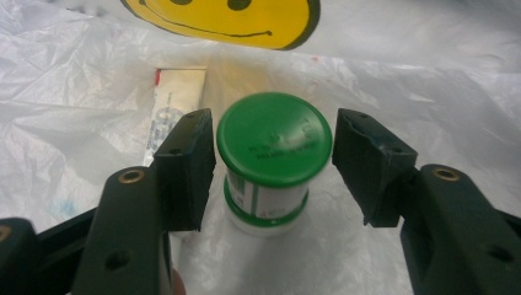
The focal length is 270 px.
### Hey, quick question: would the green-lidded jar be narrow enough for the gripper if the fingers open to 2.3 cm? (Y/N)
N.

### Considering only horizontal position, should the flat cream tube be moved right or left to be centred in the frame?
Right.

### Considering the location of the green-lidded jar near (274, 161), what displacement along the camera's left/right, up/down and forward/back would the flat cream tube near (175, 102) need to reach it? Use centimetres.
Right: 5.1 cm, down: 2.9 cm and back: 5.8 cm.

